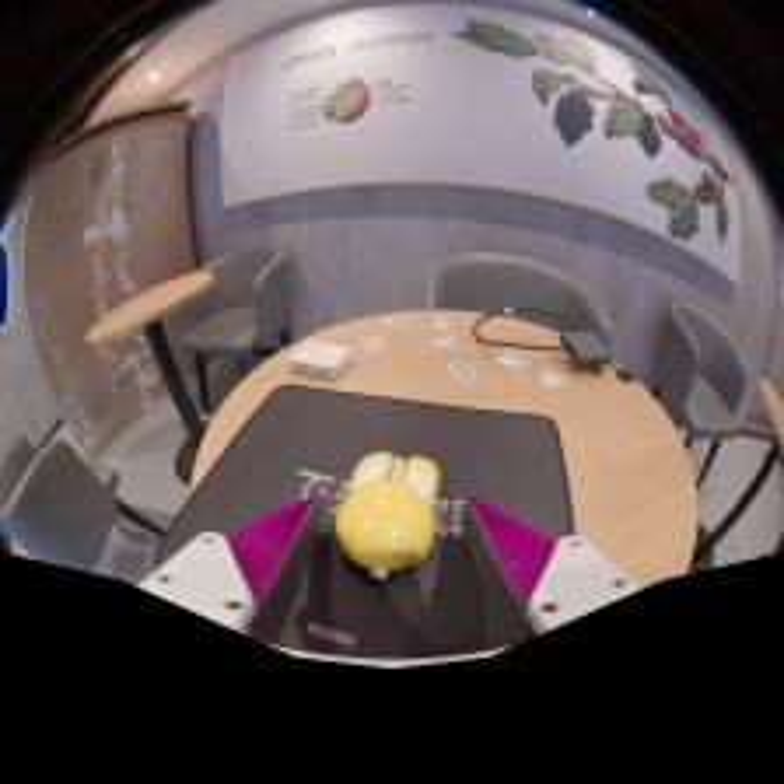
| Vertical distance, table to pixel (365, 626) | 0.0 centimeters. |
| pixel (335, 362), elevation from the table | 1.7 centimeters. |
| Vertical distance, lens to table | 19.5 centimeters. |
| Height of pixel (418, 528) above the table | 3.9 centimeters. |
